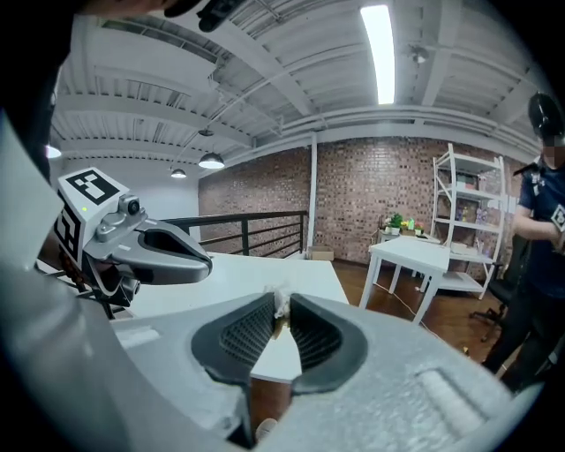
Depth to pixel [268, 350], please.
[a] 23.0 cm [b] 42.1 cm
a

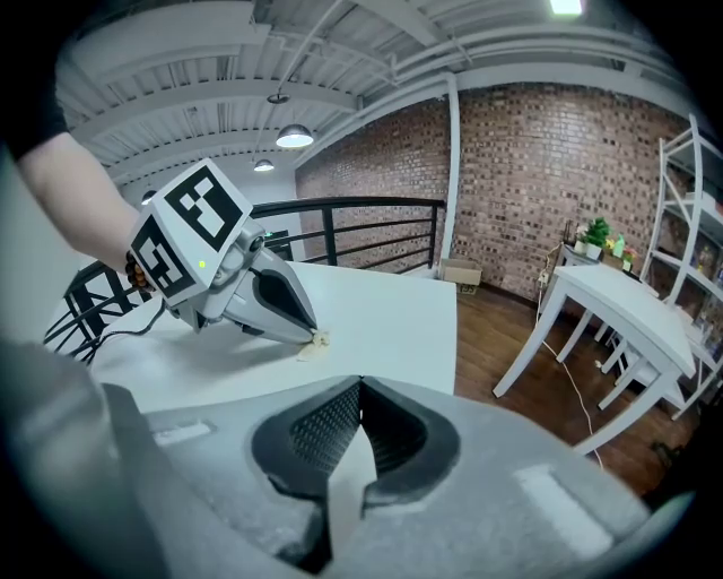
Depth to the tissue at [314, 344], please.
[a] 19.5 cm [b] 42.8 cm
a

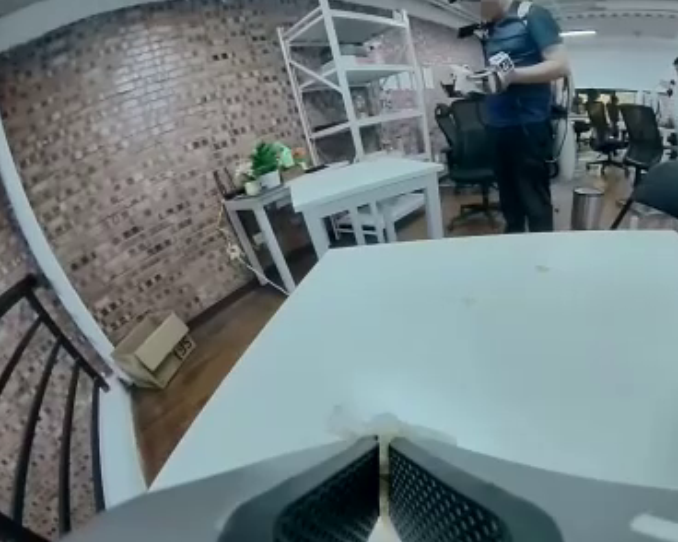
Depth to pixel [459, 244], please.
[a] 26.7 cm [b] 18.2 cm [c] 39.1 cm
c

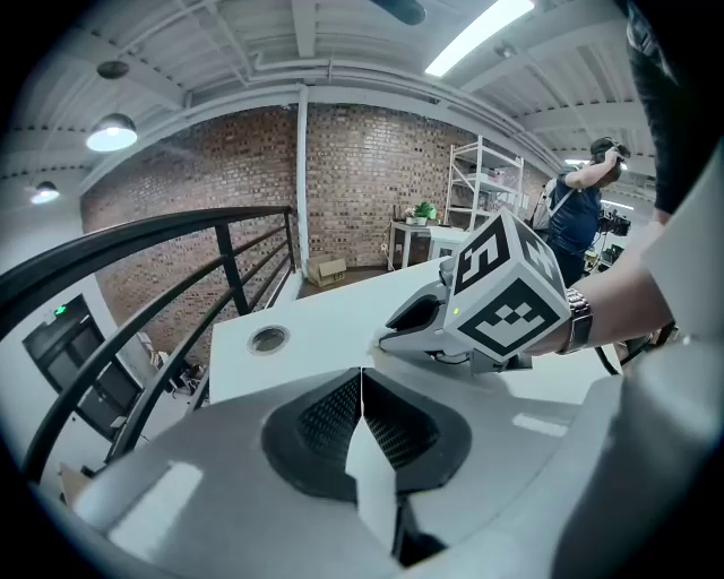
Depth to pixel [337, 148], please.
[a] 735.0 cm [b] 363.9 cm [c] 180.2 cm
c

